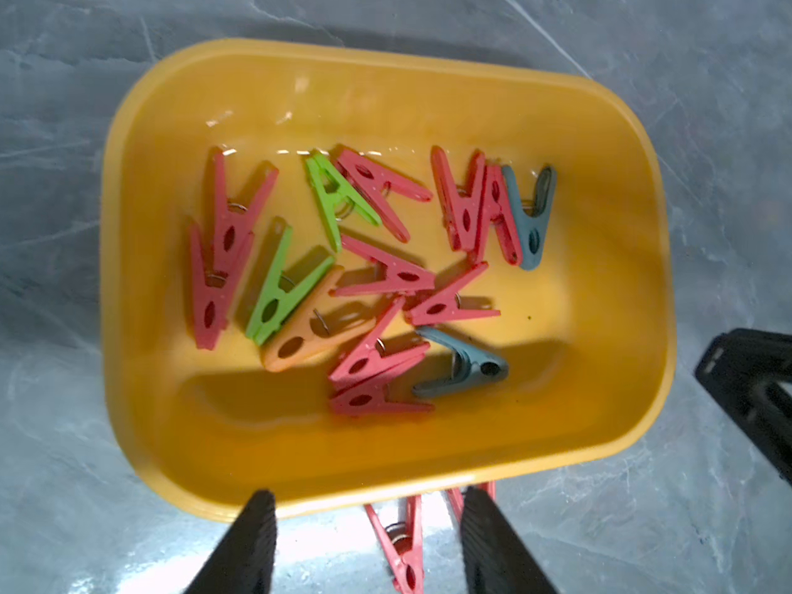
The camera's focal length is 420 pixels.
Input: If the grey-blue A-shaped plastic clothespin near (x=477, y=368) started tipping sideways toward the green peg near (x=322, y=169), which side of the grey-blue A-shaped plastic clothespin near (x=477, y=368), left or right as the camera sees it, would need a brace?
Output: Left
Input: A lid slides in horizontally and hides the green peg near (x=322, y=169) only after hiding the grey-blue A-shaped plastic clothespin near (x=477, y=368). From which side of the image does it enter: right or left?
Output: Right
